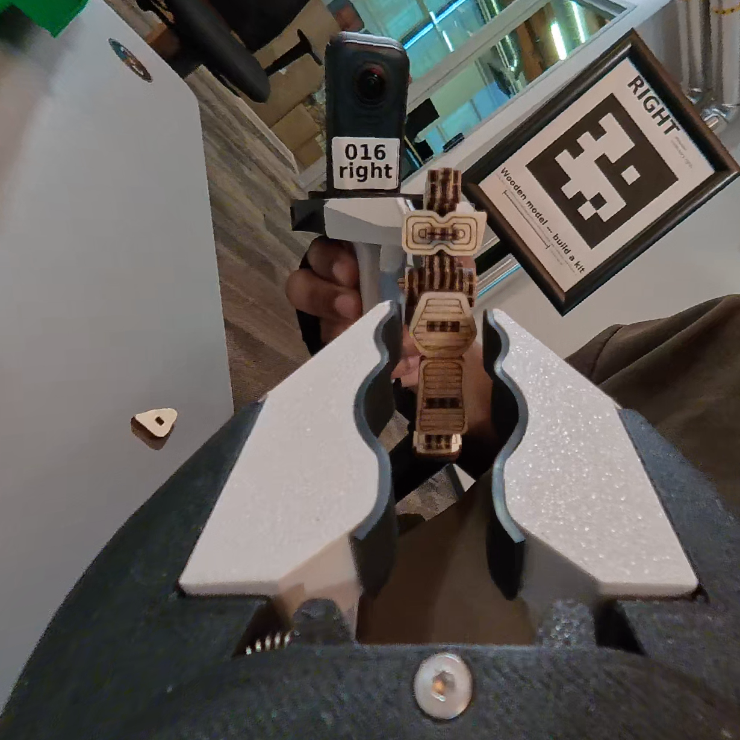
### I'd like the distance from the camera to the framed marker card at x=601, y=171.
61.7 cm.

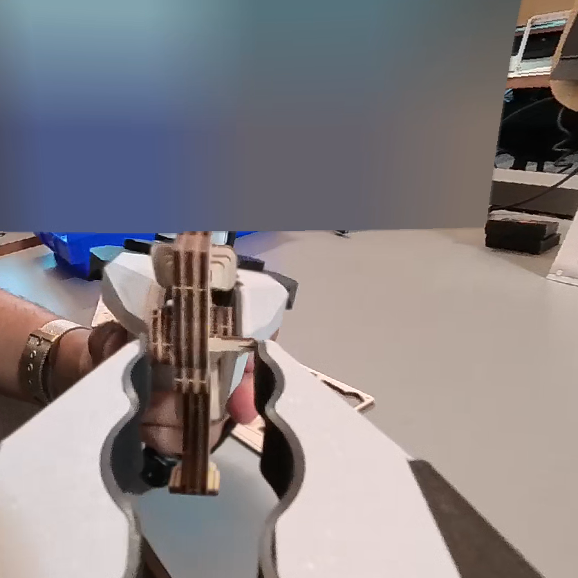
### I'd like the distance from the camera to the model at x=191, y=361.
14.6 cm.

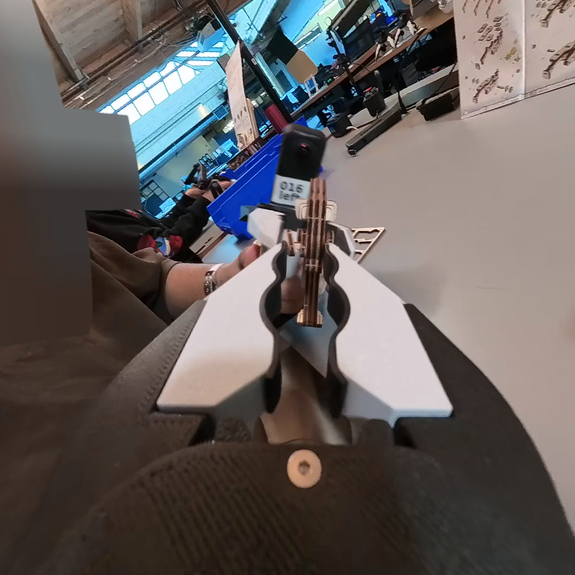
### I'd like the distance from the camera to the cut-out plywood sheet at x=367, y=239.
34.7 cm.

